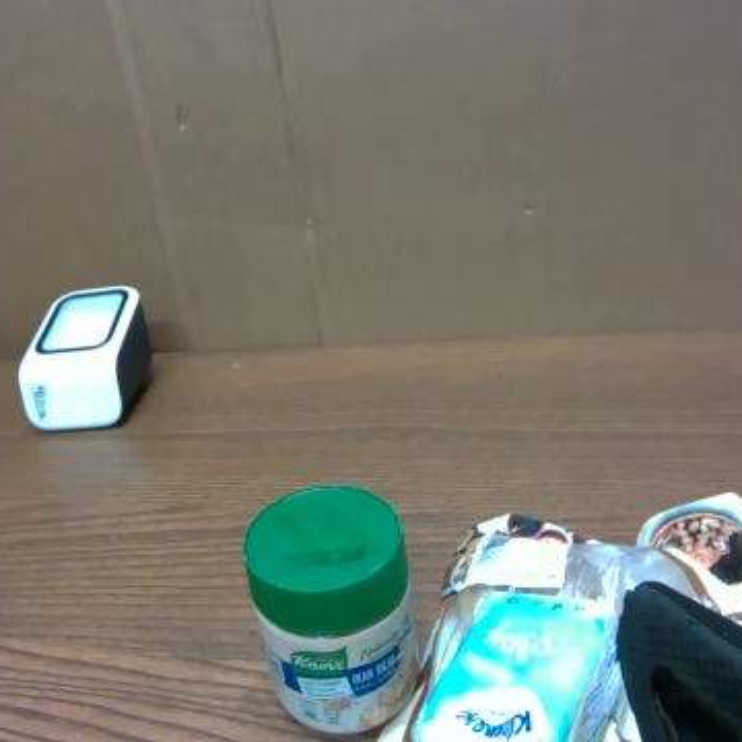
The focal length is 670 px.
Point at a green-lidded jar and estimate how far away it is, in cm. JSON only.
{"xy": [322, 545], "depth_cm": 26.4}
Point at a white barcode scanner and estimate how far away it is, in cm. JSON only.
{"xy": [85, 367], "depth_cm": 55.5}
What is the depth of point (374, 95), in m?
0.55
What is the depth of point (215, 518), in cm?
43.1
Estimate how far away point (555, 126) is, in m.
0.53
